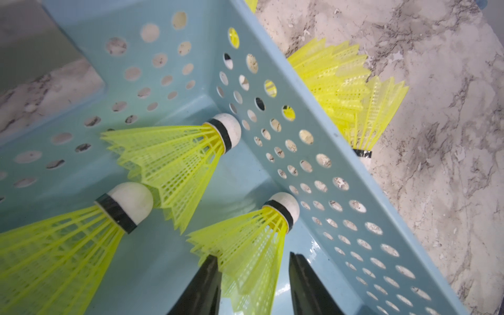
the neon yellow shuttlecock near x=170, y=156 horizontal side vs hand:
left
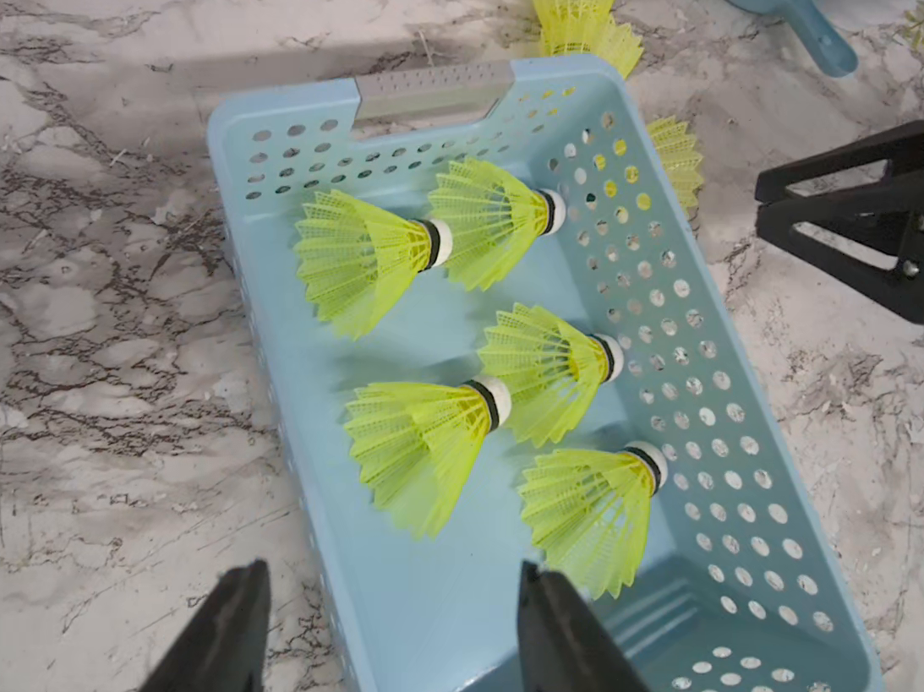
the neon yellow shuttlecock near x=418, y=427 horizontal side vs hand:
right
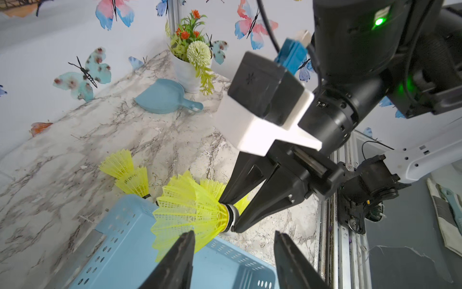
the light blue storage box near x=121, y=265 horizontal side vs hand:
left
